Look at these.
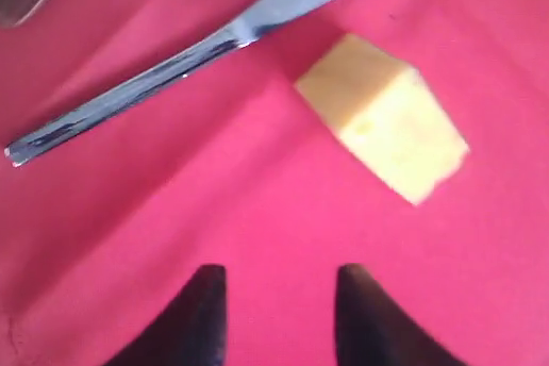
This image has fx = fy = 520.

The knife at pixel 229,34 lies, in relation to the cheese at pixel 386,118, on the left side of it in the image.
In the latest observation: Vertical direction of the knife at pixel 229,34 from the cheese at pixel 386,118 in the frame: up
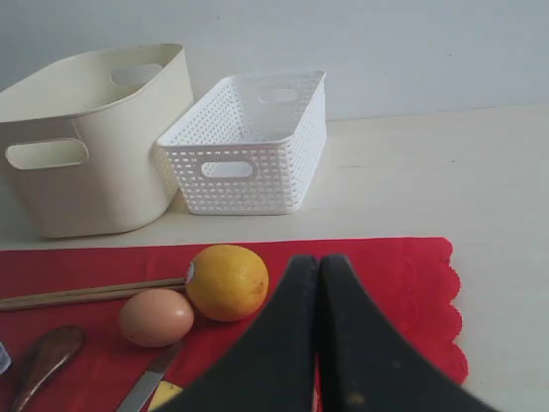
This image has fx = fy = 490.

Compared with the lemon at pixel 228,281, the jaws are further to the right in the image.
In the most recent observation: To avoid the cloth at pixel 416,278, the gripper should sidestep left.
